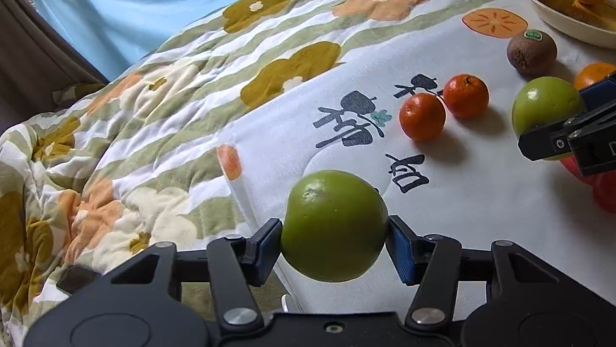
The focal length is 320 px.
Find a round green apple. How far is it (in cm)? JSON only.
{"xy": [334, 224], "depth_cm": 12.4}
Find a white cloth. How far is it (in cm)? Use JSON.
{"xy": [468, 181], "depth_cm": 21.4}
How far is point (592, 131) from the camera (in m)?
0.094
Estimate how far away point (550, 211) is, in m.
0.179
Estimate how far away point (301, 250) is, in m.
0.126
